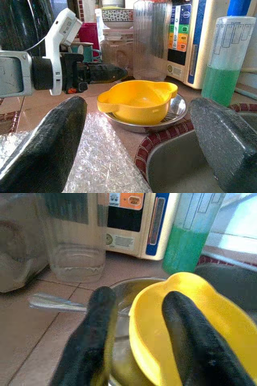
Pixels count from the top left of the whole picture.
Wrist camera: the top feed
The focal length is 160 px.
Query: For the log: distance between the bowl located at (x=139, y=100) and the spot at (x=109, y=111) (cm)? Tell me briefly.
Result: Around 9.3 cm, point to point.
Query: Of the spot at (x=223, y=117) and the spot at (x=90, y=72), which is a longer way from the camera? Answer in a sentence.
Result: The spot at (x=90, y=72) is farther.
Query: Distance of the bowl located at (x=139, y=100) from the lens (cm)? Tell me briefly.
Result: 32.5 cm.
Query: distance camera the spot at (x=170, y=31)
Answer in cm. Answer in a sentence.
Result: Its depth is about 41.3 cm.
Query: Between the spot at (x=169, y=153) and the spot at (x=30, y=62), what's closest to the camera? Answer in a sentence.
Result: The nearer one is the spot at (x=30, y=62).
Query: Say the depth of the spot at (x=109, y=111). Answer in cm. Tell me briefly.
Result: 24.8 cm or so.
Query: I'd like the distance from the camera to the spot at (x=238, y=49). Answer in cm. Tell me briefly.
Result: Approximately 28.0 cm.
